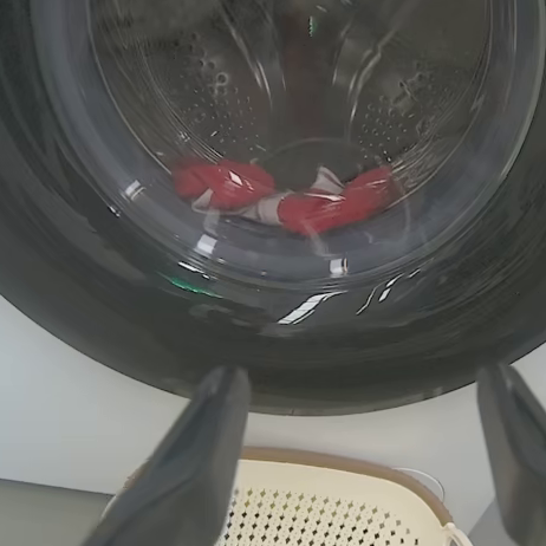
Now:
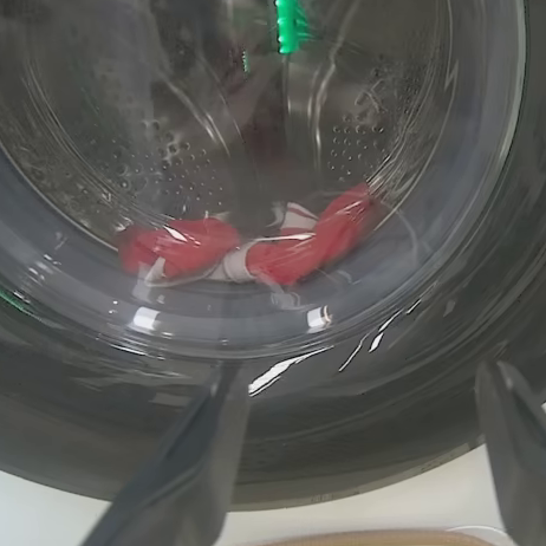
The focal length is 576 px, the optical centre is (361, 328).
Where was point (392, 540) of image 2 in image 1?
[345, 466]
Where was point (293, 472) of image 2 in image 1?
[283, 386]
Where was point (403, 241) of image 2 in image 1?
[411, 222]
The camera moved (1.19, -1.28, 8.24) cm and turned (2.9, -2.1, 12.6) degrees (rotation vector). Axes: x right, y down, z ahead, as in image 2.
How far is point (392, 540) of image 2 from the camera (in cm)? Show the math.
In image 1: (345, 466)
Lens distortion: small
Without the rotation = (345, 466) rotated by (-2.9, 2.1, -12.6) degrees = (400, 495)
Parallax in y = 495 − 540 = -45 px
Pixels from centre = 495 − 328 = 167 px
Depth = (focal length × move down − pixels from centre × move ahead) / parallax = (576 × (-1.28) − 167 × 8.24) / (-45) = (-737.28 − 1376.08) / (-45) = -2113.36 / (-45) = 47.0 cm
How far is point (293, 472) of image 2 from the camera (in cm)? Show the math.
In image 1: (283, 386)
Lens distortion: small
Without the rotation = (283, 386) rotated by (-2.9, 2.1, -12.6) degrees = (322, 429)
Parallax in y = 429 − 472 = -43 px
Pixels from centre = 429 − 328 = 101 px
Depth = (focal length × move down − pixels from centre × move ahead) / parallax = (576 × (-1.28) − 101 × 8.24) / (-43) = (-737.28 − 832.24) / (-43) = -1569.52 / (-43) = 36.5 cm
